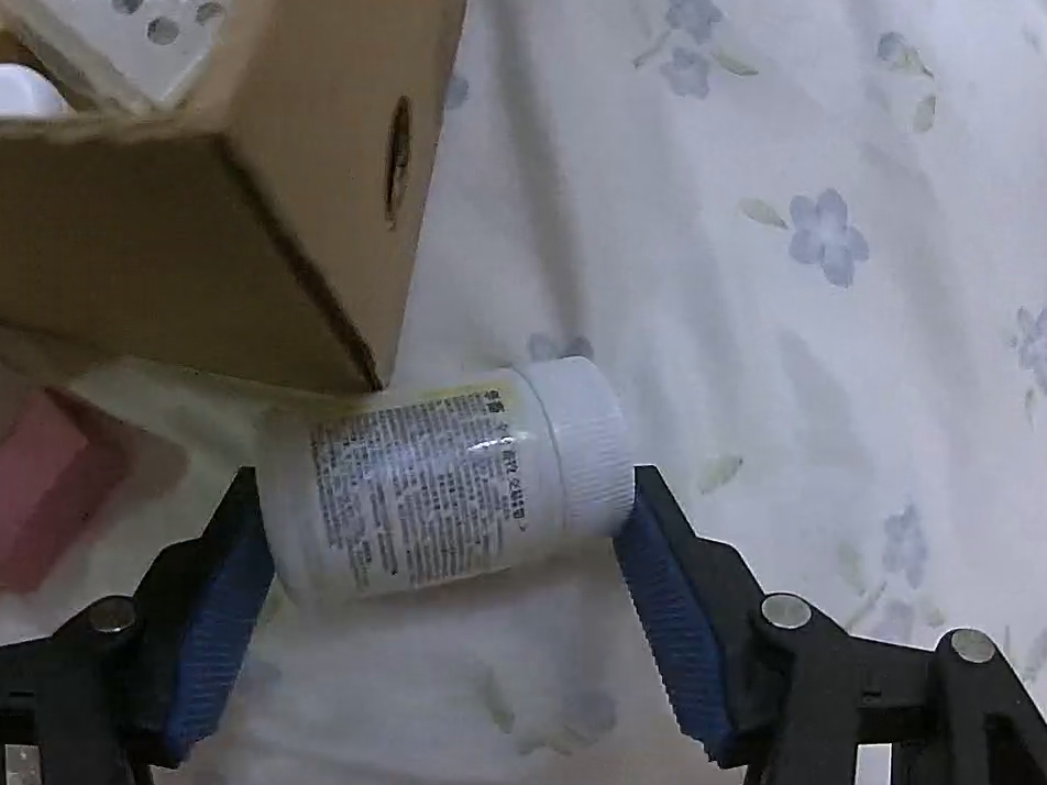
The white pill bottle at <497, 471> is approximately 3.0 centimetres in width.
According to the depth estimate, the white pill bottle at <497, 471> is 9.8 centimetres from the camera.
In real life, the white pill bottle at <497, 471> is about 5.8 centimetres long.
